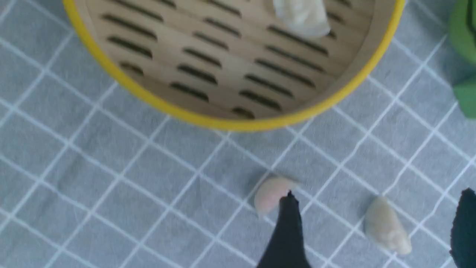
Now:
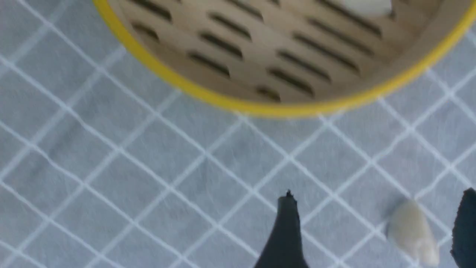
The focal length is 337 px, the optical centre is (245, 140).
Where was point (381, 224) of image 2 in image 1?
[358, 222]
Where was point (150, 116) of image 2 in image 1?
[144, 143]
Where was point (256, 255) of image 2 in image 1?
[253, 263]
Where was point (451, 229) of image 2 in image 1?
[422, 218]
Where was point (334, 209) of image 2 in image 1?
[316, 212]
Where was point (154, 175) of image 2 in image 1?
[151, 196]
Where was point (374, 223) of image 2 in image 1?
[352, 221]
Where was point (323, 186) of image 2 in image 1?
[303, 192]
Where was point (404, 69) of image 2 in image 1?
[346, 78]
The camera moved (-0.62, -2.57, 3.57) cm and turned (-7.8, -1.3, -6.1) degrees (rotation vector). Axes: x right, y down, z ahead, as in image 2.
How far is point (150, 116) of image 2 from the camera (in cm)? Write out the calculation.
Match in image 1: (144, 143)
Lens distortion: small
With the camera's turn undone = (144, 143) rotated by (7.8, 1.3, 6.1) degrees = (154, 87)
Shift in y = 87 − 116 = -29 px
Pixels from centre = 87 − 140 = -53 px
Depth = (focal length × move down − pixels from centre × move ahead) ÷ shift = (337 × (-2.57) − (-53) × 3.57) ÷ (-29) = (-866.09 − (-189.21)) ÷ (-29) = -676.88 ÷ (-29) = 23.3 cm
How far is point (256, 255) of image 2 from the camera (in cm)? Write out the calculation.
Match in image 1: (253, 263)
Lens distortion: small
With the camera's turn undone = (253, 263) rotated by (7.8, 1.3, 6.1) degrees = (250, 214)
Shift in y = 214 − 255 = -41 px
Pixels from centre = 214 − 140 = 74 px
Depth = (focal length × move down − pixels from centre × move ahead) ÷ shift = (337 × (-2.57) − 74 × 3.57) ÷ (-41) = (-866.09 − 264.18) ÷ (-41) = -1130.27 ÷ (-41) = 27.6 cm
